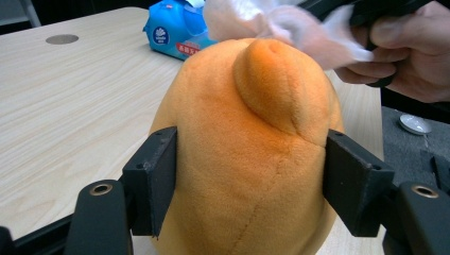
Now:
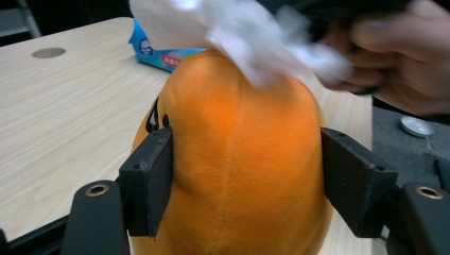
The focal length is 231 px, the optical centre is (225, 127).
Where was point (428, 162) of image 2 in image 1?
[425, 159]
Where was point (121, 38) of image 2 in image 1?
[132, 27]
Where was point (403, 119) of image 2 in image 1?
[402, 117]
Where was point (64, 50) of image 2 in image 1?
[77, 37]
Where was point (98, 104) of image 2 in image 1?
[116, 89]
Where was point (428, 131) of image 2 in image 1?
[425, 129]
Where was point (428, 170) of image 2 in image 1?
[425, 167]
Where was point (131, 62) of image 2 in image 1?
[145, 50]
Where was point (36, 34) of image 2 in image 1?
[36, 23]
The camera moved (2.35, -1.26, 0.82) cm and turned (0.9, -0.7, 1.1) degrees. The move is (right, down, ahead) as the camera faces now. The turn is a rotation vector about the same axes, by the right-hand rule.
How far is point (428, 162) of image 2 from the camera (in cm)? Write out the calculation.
Match in image 1: (425, 159)
Lens distortion: small
Without the rotation = (425, 159) rotated by (-0.9, 0.7, -1.1) degrees = (431, 159)
Parallax in x = 431 - 428 = 3 px, too small to triangulate
Depth ≈ 113.8 cm
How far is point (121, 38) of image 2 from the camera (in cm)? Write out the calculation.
Match in image 1: (132, 27)
Lens distortion: small
Without the rotation = (132, 27) rotated by (-0.9, 0.7, -1.1) degrees = (134, 34)
Parallax in x = 134 - 121 = 13 px
Pixels from centre = 134 - 225 = -91 px
Depth = (focal length · move right - pixels from centre · move ahead) / parallax = (231 · 2.35 - (-91) · 0.82) / 13 = (542.85 - (-74.62)) / 13 = 617.47 / 13 = 47.5 cm
